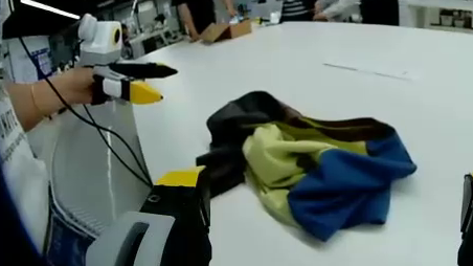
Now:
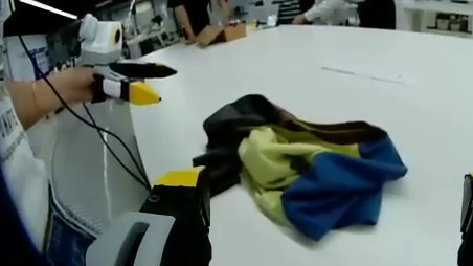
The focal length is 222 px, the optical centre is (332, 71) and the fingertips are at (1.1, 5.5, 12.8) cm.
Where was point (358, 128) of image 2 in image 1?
[365, 124]
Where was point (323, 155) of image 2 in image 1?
[330, 153]
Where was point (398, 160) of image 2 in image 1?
[406, 158]
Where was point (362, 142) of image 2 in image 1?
[370, 140]
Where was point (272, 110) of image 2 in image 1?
[277, 107]
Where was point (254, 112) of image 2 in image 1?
[259, 109]
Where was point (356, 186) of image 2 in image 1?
[363, 185]
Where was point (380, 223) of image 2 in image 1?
[388, 222]
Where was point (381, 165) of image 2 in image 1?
[389, 163]
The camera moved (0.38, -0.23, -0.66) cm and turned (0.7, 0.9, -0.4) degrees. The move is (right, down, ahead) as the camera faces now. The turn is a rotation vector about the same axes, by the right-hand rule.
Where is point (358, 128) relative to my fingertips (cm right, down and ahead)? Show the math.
In image 1: (365, 124)
Lens distortion: small
With the camera's turn undone = (365, 124) rotated by (-0.7, -0.9, 0.4) degrees = (361, 127)
Shift in x = 361 − 358 = 3 px, too small to triangulate
Depth by eye ≈ 32.8 cm
Right of the camera ≈ 3.9 cm
Down from the camera ≈ 8.7 cm
Offset = (right, down, depth) − fingertips = (3.9, 8.7, 32.8) − (1.1, 5.5, 12.8) = (2.8, 3.2, 20.0) cm
Between the fingers? no
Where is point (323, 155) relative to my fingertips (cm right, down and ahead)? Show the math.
In image 1: (330, 153)
Lens distortion: small
With the camera's turn undone = (330, 153) rotated by (-0.7, -0.9, 0.4) degrees = (326, 156)
Shift in x = 326 − 323 = 3 px, too small to triangulate
Depth by eye ≈ 25.2 cm
Right of the camera ≈ -1.0 cm
Down from the camera ≈ 10.1 cm
Offset = (right, down, depth) − fingertips = (-1.0, 10.1, 25.2) − (1.1, 5.5, 12.8) = (-2.1, 4.6, 12.4) cm
Between the fingers? no
